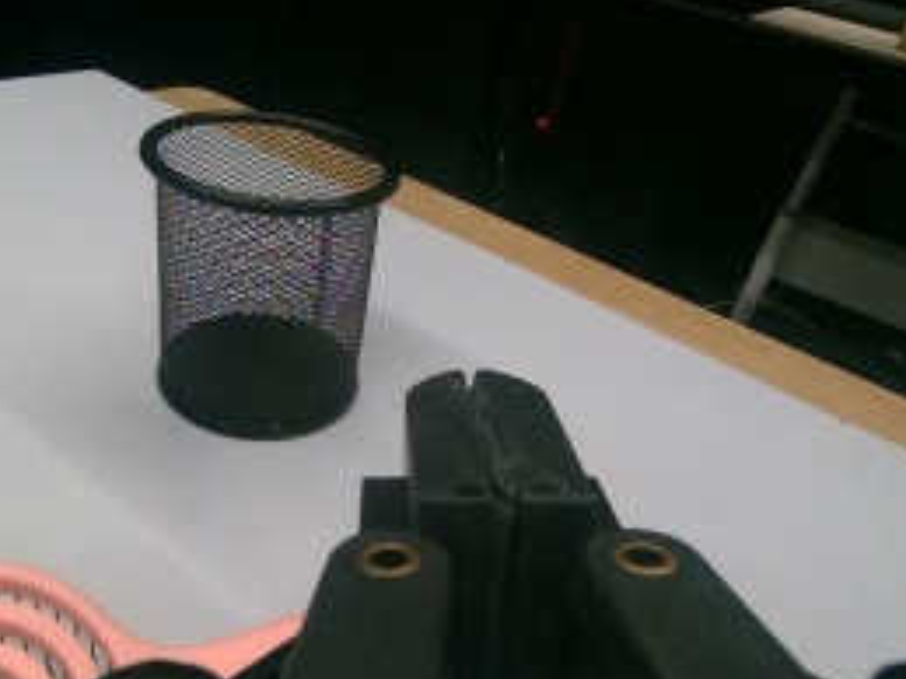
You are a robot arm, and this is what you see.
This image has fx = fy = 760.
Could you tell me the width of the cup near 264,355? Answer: Somewhere near 3.0 in.
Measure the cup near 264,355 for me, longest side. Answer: Around 5.0 in, longest side.
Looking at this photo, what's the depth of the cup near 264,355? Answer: Depth: 10.8 in.
